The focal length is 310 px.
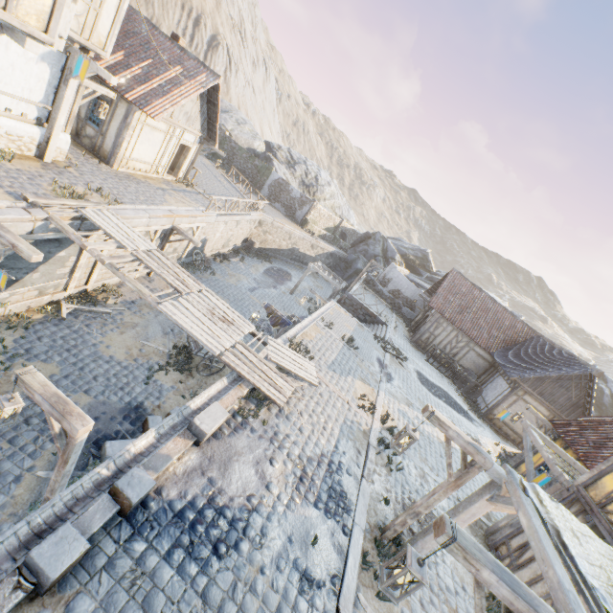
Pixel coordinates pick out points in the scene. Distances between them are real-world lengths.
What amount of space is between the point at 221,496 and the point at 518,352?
71.5 feet

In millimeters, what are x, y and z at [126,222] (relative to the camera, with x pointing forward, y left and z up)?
(11117, 6514, 3040)

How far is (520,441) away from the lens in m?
18.2

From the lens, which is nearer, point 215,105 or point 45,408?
point 45,408

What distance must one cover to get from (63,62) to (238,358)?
11.0 meters

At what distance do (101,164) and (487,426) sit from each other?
2415 cm

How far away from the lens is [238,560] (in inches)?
184

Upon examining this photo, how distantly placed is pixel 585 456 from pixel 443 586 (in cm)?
876

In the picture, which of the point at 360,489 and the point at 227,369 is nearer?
the point at 360,489

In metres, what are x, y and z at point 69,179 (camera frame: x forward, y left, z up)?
(10.79, 8.34, 4.47)

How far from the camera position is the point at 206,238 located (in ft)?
62.4

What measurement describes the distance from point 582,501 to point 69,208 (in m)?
15.9

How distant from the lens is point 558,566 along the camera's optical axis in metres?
4.12

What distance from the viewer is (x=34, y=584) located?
322 centimetres

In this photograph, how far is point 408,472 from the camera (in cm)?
931

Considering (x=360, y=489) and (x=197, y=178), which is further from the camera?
(x=197, y=178)

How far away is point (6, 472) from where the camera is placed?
21.0ft

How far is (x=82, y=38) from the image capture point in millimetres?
9141

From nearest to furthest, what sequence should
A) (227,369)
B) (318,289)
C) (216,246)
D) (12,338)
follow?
1. (12,338)
2. (227,369)
3. (216,246)
4. (318,289)

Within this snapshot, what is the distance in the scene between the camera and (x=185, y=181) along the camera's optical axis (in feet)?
62.7

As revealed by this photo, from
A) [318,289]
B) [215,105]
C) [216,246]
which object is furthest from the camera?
[318,289]

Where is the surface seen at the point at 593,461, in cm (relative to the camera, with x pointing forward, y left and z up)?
(1125, -1053, -568)

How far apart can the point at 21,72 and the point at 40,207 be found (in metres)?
4.37
